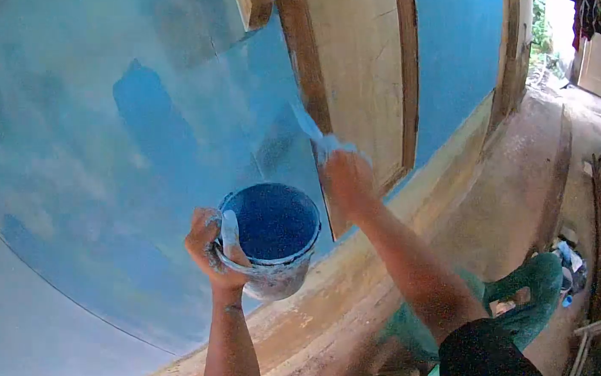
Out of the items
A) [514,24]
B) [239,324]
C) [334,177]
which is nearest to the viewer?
[239,324]

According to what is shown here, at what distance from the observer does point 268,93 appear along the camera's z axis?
45.6cm

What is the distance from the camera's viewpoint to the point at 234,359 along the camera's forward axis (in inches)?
12.63

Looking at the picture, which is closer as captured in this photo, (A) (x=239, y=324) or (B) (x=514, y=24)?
(A) (x=239, y=324)

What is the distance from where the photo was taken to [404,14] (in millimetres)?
569

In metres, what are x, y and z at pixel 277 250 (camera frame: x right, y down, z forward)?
(-0.040, 0.108, 0.448)

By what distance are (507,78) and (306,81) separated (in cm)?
237.1

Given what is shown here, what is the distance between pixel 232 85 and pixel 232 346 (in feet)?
1.365

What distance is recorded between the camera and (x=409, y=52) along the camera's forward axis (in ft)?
2.182

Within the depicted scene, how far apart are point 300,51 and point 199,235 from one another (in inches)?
15.00

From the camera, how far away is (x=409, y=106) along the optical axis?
793 mm

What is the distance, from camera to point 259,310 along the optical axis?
787 millimetres

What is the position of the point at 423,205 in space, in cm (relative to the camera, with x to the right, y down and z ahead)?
(65.2, 10.2, 129.0)

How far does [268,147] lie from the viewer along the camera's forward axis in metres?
0.512

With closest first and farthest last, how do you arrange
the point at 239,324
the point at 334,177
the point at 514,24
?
the point at 239,324, the point at 334,177, the point at 514,24

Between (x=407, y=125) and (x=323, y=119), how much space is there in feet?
1.365

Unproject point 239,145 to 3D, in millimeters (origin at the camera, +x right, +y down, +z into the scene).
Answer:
(-114, -79, 474)

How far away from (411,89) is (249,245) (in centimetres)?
69.5

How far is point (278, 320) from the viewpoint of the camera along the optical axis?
90.7cm

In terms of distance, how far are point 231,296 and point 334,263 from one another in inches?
26.32

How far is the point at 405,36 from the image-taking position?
24.33 inches
